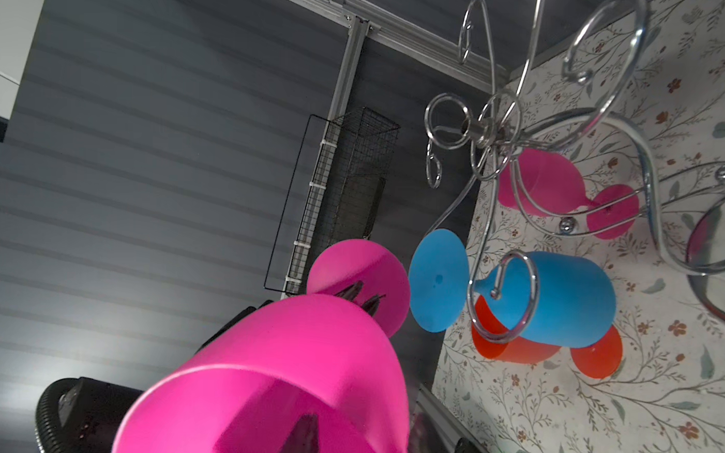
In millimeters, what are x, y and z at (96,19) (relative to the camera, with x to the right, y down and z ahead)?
(-503, -364, 674)

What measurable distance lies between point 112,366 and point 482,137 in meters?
0.794

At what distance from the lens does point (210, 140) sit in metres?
0.727

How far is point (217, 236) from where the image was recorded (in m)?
0.732

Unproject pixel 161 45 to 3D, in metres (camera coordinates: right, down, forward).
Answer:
(-0.398, -0.334, 0.703)

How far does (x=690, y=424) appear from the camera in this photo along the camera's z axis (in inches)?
13.52

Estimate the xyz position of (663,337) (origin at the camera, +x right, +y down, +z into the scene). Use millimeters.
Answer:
(342, 118, 386)

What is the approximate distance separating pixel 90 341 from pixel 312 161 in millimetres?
549

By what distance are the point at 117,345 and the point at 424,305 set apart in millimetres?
691

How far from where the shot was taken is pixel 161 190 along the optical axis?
705mm

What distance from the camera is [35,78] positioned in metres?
0.648

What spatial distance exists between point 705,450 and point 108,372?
2.978 ft

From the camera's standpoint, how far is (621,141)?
1.646 ft

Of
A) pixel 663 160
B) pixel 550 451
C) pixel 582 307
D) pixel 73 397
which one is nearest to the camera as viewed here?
pixel 73 397

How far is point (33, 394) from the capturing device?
25.62 inches

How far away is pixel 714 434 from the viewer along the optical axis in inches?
12.78

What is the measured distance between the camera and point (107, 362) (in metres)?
0.682

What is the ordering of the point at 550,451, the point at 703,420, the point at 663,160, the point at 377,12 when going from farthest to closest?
the point at 377,12 > the point at 550,451 > the point at 663,160 > the point at 703,420

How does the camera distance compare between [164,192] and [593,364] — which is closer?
[593,364]

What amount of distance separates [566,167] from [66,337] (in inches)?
35.04

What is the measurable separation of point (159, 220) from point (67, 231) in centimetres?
15.6

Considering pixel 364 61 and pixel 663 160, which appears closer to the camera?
pixel 663 160

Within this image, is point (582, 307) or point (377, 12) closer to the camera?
point (582, 307)
